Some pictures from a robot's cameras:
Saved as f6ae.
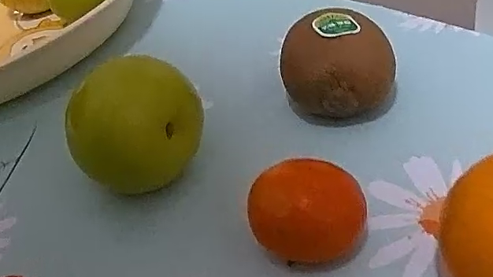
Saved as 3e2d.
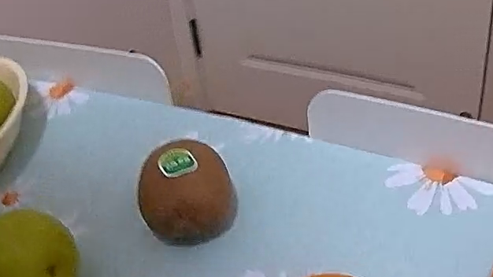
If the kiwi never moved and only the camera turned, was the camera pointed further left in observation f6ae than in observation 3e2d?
yes
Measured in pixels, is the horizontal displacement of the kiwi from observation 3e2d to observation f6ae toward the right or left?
right
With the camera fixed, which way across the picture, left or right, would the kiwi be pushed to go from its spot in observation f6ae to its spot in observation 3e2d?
left
